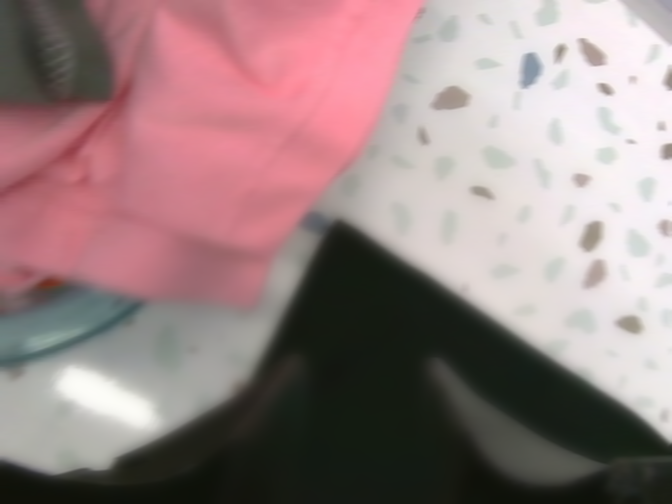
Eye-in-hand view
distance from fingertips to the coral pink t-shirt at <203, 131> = 0.086 m
